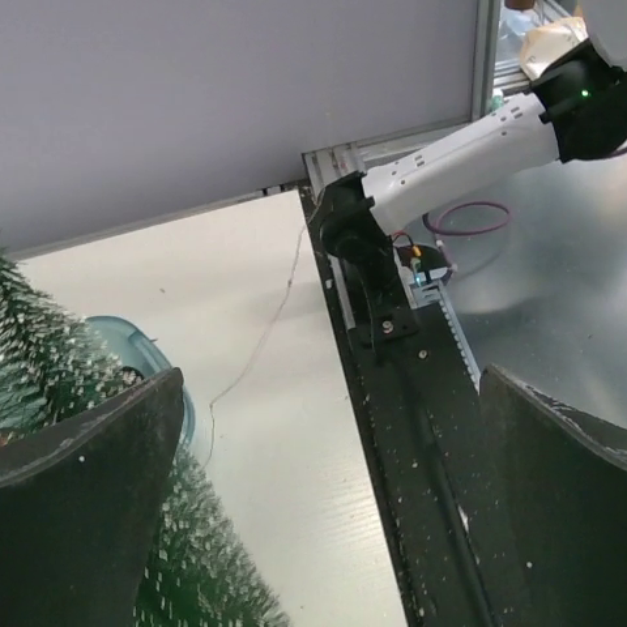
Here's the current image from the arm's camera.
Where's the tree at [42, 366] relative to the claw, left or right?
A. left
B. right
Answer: A. left
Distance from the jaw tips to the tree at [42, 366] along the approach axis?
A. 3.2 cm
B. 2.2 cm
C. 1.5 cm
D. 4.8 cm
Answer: A. 3.2 cm
